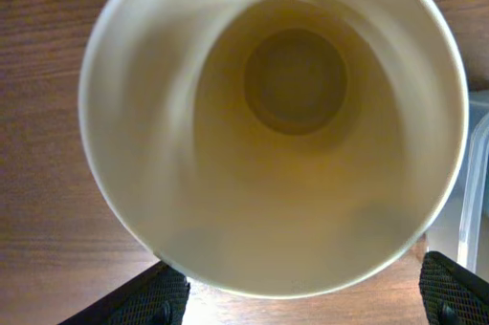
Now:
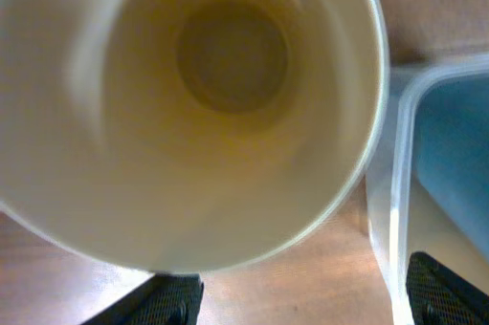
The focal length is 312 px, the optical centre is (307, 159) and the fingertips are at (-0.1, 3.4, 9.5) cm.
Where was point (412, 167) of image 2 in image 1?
[484, 202]
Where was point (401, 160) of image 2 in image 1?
[472, 194]
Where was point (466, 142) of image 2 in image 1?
out of view
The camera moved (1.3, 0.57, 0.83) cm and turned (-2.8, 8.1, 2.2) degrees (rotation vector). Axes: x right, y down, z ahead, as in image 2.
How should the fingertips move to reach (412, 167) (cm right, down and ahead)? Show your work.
In image 1: (484, 202)
Lens distortion: small
Corrected for the turn = (484, 202) rotated by (2.8, -8.1, -2.2) degrees = (430, 179)
Disparity in x = 430 - 412 = 18 px
Pixels from centre = 430 - 307 = 123 px
Depth = (focal length * move right - pixels from centre * move ahead) / disparity = (312 * 1.3 - 123 * 0.83) / 18 = (405.6 - 102.09) / 18 = 303.51 / 18 = 16.9 cm
Right of the camera = (x - centre x) * depth / focal length = (412 - 307) * 16.9 / 312 = 5.7 cm
Down from the camera = (y - centre y) * depth / focal length = (167 - 159) * 16.9 / 312 = 0.4 cm
From the fingertips = (right, down, depth) - fingertips = (5.7, 0.4, 16.9) - (-0.1, 3.4, 9.5) = (5.8, -3.0, 7.4) cm
Would the fingertips close on that exact spot? no
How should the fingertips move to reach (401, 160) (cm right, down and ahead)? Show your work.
In image 1: (472, 194)
Lens distortion: small, but the shift is too small to rely on once the turn is undone
Estimated depth ≈ 15.9 cm
Right of the camera = (x - centre x) * depth / focal length = (401 - 307) * 15.9 / 312 = 4.8 cm
Down from the camera = (y - centre y) * depth / focal length = (160 - 159) * 15.9 / 312 = 0.1 cm
From the fingertips = (right, down, depth) - fingertips = (4.8, 0.1, 15.9) - (-0.1, 3.4, 9.5) = (4.9, -3.3, 6.4) cm
Would the fingertips close on that exact spot? no
